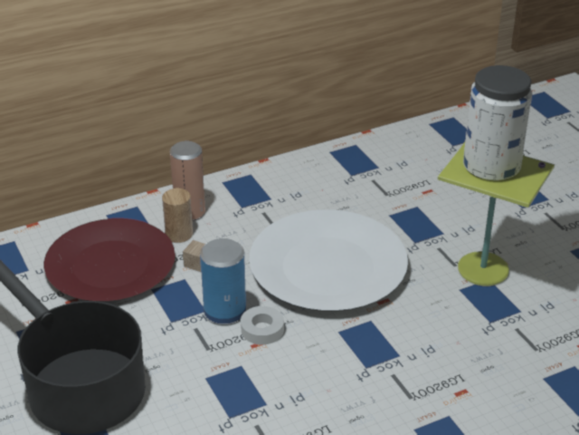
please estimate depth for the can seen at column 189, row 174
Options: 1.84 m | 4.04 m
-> 1.84 m
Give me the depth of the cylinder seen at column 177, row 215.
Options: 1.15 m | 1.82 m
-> 1.82 m
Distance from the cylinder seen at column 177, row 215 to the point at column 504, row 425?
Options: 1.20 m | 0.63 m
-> 0.63 m
